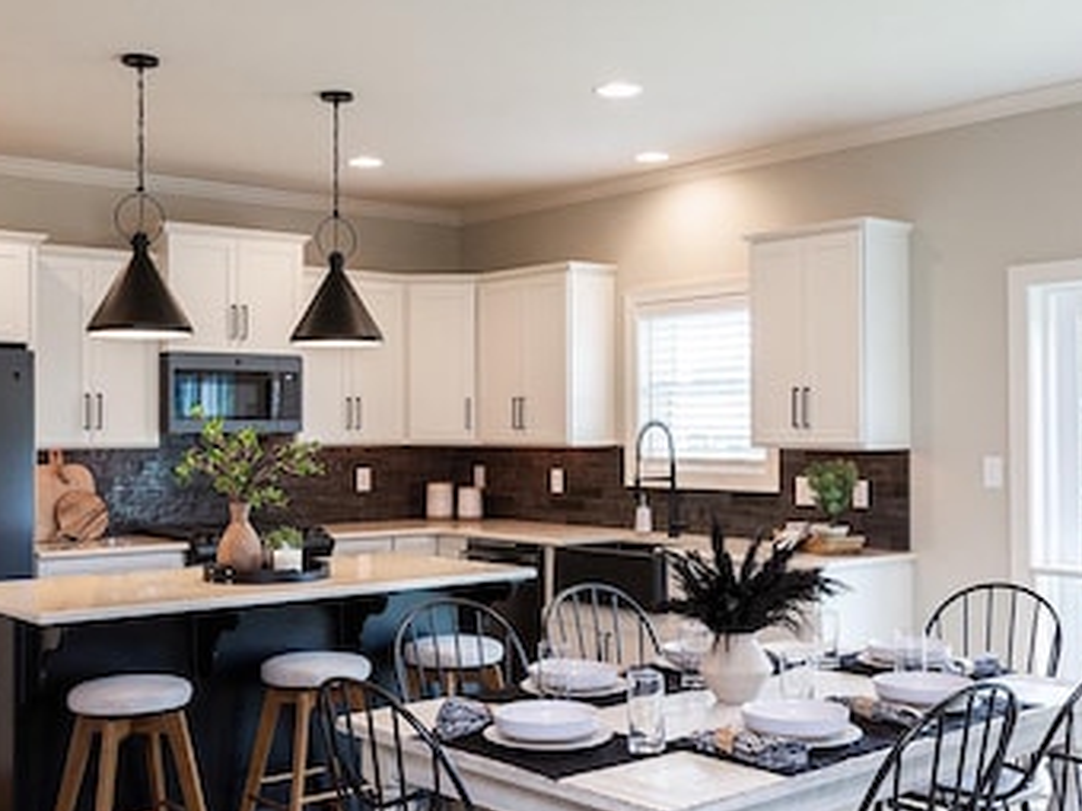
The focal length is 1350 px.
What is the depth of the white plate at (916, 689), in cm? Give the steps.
Endpoints: (871, 682), (972, 682)
Real size ≈ 23.5 cm
Size in the image = 972 − 871 = 101 px
Distance = focal length × real size / size in the image = 1350 × 23.5 / 101 = 314.1 cm
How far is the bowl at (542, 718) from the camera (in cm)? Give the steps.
Endpoints: (493, 720), (604, 723)
Real size ≈ 23.0 cm
Size in the image = √((604 − 493)² + (723 − 720)²) = 111 px
Distance = focal length × real size / size in the image = 1350 × 23.0 / 111 = 279.7 cm
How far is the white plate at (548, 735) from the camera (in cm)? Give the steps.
Endpoints: (484, 729), (609, 740)
Real size ≈ 25.6 cm
Size in the image = √((609 − 484)² + (740 − 729)²) = 125 px
Distance = focal length × real size / size in the image = 1350 × 25.6 / 125 = 276.5 cm
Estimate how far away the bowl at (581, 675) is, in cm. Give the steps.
Endpoints: (528, 675), (624, 680)
Real size ≈ 23.1 cm
Size in the image = √((624 − 528)² + (680 − 675)²) = 96 px
Distance = focal length × real size / size in the image = 1350 × 23.1 / 96 = 324.8 cm
